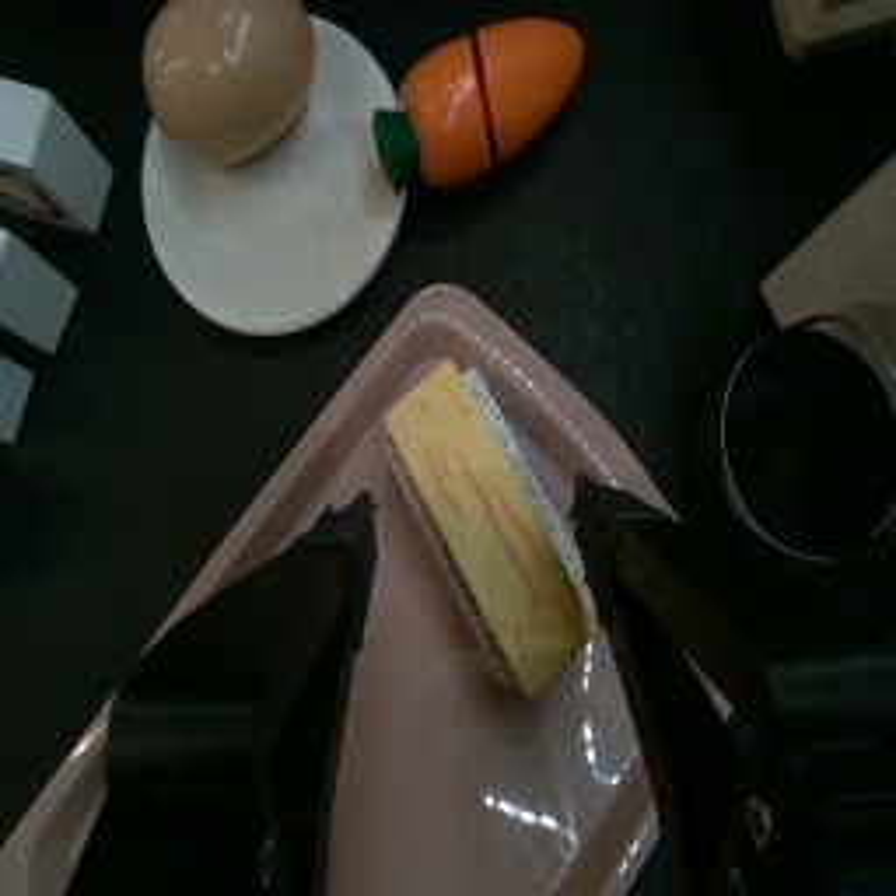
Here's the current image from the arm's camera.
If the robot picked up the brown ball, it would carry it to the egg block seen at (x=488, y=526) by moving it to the right in the frame.
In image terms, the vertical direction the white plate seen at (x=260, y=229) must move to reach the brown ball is up.
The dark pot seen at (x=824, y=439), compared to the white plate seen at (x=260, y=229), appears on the right side in the image.
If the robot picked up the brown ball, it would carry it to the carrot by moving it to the right in the frame.
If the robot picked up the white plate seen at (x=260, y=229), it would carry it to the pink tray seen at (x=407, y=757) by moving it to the right in the frame.
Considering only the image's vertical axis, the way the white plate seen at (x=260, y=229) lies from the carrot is down.
